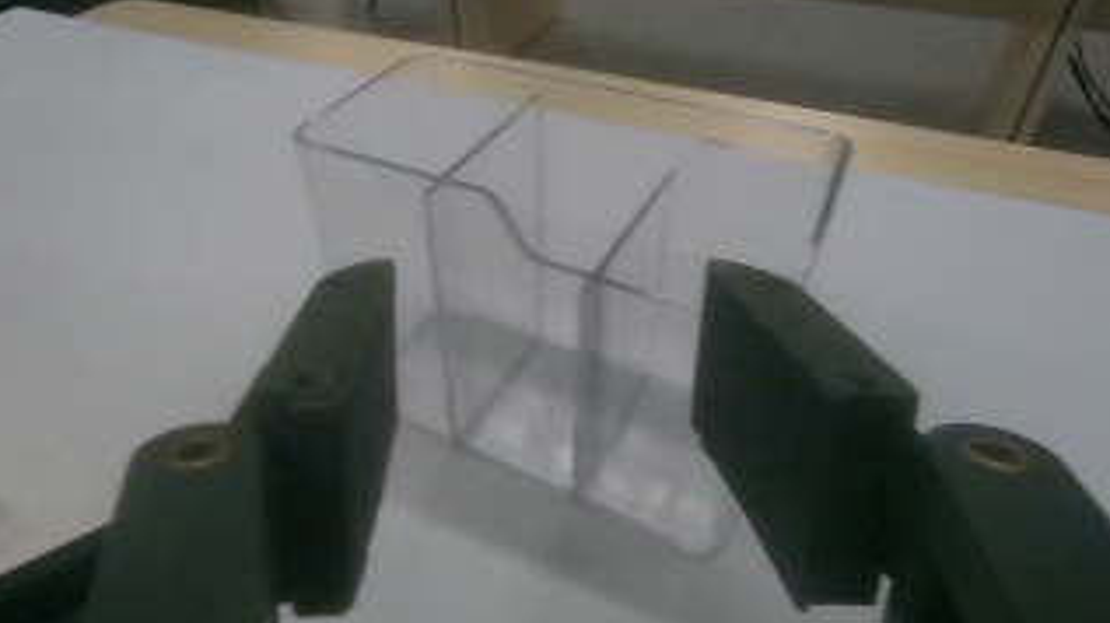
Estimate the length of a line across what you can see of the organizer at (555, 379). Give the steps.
Actual size ~ 11.6 cm
Edge pixels: (476, 449), (590, 89)
Size in the image = sqrt((590 - 476)**2 + (449 - 89)**2) = 378 px
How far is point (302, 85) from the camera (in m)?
0.461
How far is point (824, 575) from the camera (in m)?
0.074
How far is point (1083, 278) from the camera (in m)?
0.290
